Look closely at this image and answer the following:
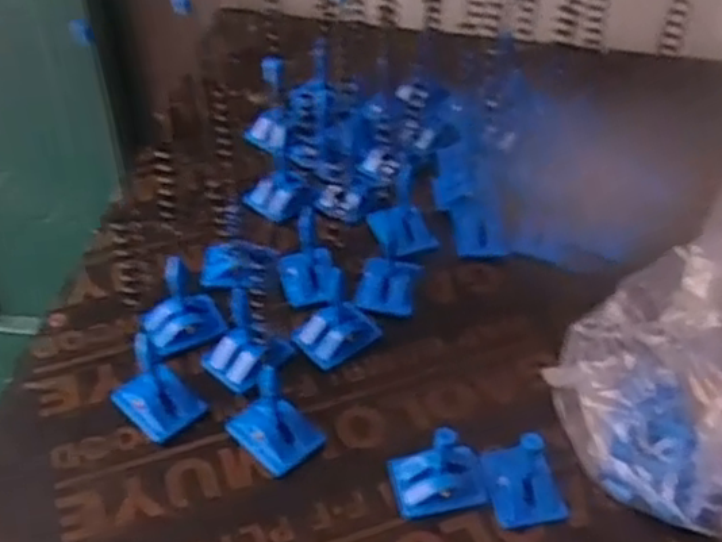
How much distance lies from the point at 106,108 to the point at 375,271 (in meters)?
0.362

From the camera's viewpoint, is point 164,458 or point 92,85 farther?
point 92,85

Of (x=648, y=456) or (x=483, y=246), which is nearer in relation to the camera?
(x=648, y=456)

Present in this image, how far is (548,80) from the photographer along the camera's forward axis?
70.4 cm

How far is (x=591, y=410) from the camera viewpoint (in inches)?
18.74

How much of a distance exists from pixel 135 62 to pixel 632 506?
1.848 ft

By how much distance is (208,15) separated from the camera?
790mm

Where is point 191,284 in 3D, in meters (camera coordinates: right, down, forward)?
(-0.104, 0.008, 0.555)

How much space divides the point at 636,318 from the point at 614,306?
0.042 feet

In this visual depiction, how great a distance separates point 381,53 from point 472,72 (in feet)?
0.243

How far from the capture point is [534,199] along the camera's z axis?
0.628 m

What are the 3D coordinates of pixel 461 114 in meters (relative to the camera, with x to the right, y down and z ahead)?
(0.078, -0.121, 0.701)

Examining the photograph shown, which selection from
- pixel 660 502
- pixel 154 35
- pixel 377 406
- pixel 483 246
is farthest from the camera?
pixel 154 35

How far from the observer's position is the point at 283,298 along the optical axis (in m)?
0.561

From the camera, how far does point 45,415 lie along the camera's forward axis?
496mm

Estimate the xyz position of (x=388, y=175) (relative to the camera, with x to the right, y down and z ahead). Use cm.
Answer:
(2.0, -6.8, 64.4)

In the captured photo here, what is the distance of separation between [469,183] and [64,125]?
1.292ft

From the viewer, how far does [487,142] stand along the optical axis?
2.234ft

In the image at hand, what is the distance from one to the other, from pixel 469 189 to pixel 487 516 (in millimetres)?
253

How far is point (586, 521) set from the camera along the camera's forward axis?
453 millimetres

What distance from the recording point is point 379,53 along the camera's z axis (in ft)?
2.360

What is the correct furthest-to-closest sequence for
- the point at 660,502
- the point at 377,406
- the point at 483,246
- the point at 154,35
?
the point at 154,35
the point at 483,246
the point at 377,406
the point at 660,502

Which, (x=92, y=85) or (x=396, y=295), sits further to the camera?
(x=92, y=85)
